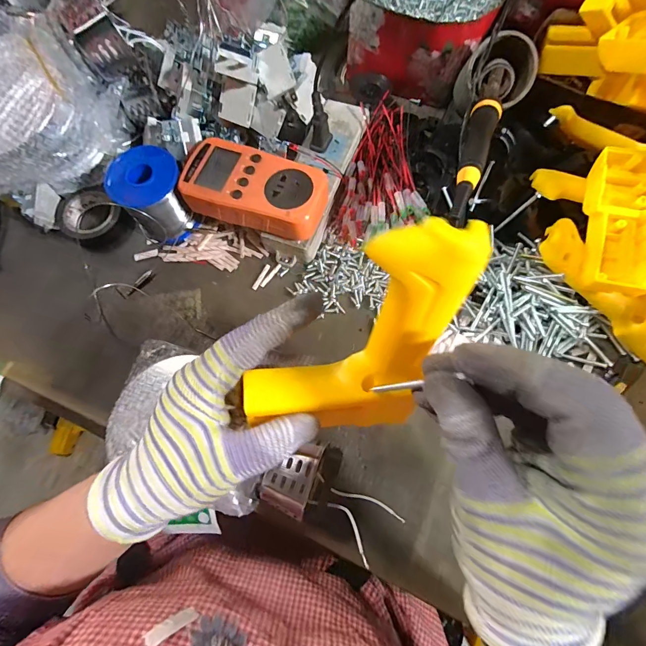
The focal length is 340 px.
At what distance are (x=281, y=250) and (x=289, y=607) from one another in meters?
0.30

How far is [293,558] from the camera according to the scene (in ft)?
1.12

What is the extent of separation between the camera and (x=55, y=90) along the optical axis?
0.29m

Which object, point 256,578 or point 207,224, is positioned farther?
point 207,224

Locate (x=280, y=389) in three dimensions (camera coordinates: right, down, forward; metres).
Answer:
(-0.024, 0.038, 0.198)

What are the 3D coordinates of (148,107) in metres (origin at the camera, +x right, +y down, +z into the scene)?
(-0.177, -0.218, 0.349)

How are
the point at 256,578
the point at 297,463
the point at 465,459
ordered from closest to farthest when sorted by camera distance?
the point at 465,459, the point at 297,463, the point at 256,578

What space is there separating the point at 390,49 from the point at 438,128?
0.10 metres

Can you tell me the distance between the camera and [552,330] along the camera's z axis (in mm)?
308

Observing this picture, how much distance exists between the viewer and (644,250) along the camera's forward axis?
277mm

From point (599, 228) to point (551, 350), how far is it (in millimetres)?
108

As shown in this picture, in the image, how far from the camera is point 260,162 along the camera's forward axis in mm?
311

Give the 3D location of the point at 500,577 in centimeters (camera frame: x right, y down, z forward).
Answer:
(7.0, 10.1, 13.6)

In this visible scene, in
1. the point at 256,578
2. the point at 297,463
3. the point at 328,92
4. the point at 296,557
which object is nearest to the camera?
the point at 297,463

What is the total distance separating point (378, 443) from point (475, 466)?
0.17 m

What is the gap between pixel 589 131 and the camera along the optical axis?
330mm

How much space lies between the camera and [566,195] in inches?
12.04

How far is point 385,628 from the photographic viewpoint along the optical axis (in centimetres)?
28.3

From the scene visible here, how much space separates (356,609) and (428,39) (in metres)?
0.53

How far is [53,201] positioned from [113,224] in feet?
0.24

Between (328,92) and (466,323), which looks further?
(328,92)

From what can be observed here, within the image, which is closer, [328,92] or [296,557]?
[296,557]

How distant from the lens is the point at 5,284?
353 mm
